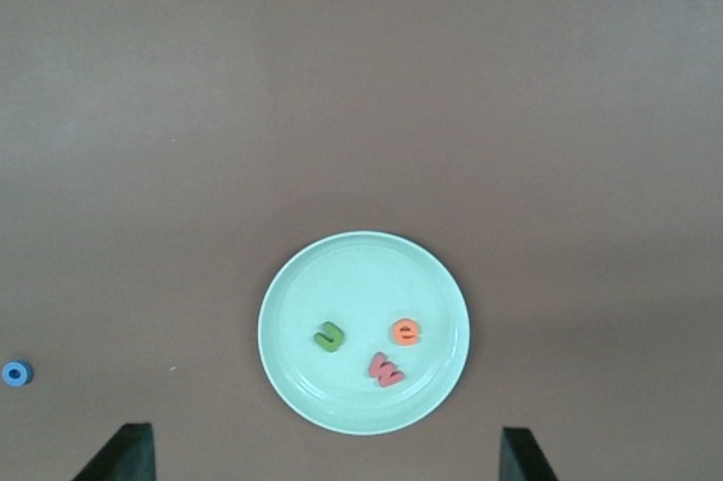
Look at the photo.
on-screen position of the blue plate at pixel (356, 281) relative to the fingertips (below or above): above
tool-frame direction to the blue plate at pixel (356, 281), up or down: down
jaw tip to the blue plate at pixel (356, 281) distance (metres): 0.396
